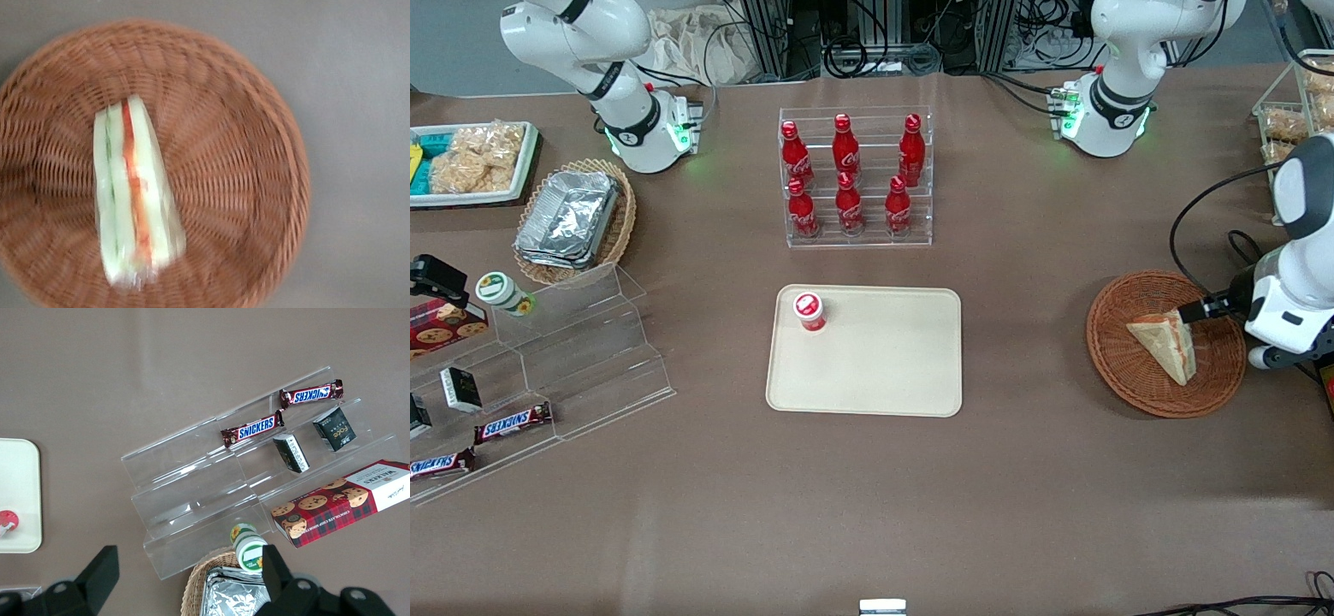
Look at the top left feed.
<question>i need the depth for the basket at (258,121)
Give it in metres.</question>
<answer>Approximately 0.342 metres</answer>
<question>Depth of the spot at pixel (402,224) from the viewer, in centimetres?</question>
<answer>Approximately 39.9 centimetres</answer>
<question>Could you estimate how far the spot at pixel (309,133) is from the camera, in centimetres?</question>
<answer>Approximately 37.9 centimetres</answer>
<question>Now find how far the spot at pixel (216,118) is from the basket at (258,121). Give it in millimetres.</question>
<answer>Approximately 42 millimetres</answer>
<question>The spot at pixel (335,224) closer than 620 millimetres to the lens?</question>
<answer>Yes</answer>
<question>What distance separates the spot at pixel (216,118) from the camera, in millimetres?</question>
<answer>Approximately 364 millimetres</answer>
